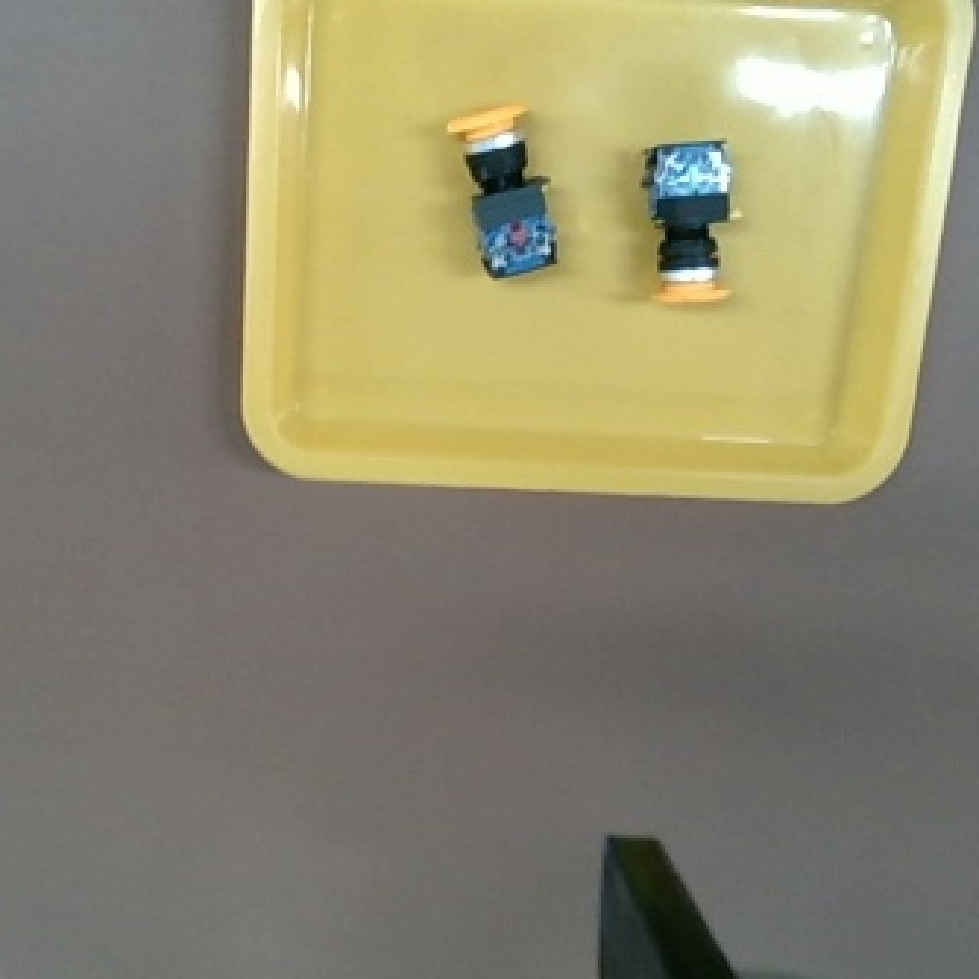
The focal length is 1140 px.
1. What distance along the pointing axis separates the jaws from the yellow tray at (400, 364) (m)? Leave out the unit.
0.435
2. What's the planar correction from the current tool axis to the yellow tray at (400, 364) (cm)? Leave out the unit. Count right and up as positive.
[3.9, 5.4]
